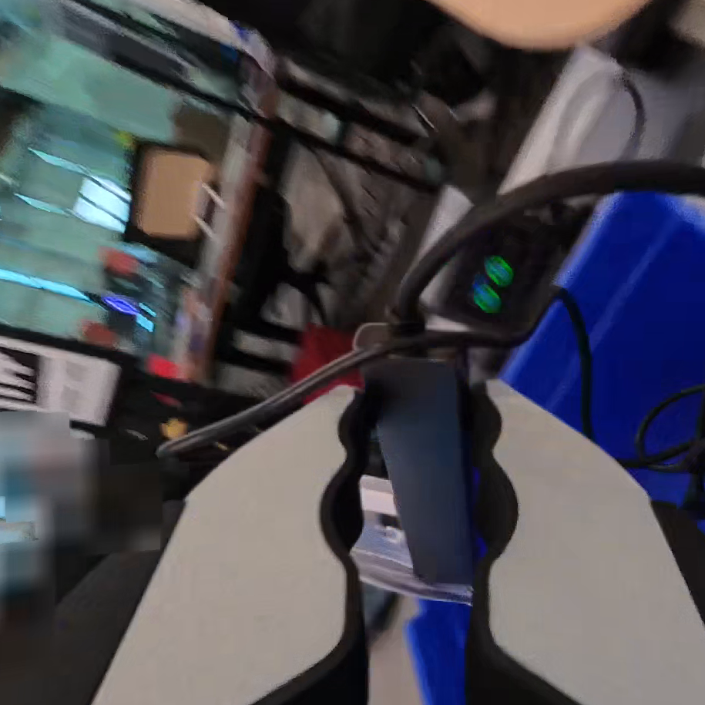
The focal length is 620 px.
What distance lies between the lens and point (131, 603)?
7.7 centimetres

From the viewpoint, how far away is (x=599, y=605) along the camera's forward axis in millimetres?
70

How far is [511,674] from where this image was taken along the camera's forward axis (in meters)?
0.062

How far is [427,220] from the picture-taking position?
2.515 meters

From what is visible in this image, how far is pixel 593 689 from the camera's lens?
59mm

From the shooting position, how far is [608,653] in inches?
2.49

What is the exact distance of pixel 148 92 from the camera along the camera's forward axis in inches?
217.68

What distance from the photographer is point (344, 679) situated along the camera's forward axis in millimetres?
66

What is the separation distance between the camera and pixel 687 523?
81 mm
